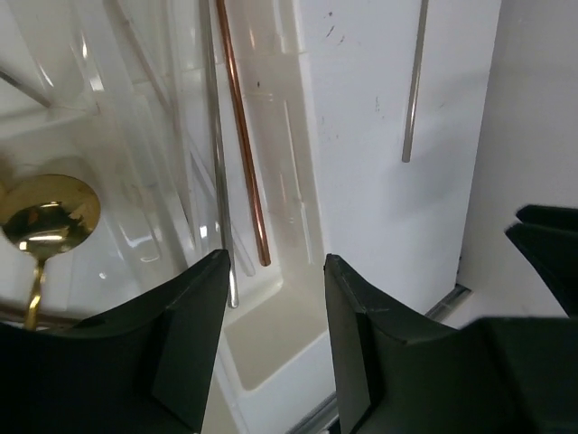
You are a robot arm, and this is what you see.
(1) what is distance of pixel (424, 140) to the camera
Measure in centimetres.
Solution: 39.8 centimetres
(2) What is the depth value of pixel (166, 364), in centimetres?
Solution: 7.7 centimetres
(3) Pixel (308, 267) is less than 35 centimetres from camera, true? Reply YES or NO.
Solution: YES
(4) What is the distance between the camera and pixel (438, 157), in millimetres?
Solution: 430 millimetres
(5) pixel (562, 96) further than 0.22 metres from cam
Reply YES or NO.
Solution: YES
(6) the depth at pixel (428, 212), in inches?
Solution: 18.0 inches
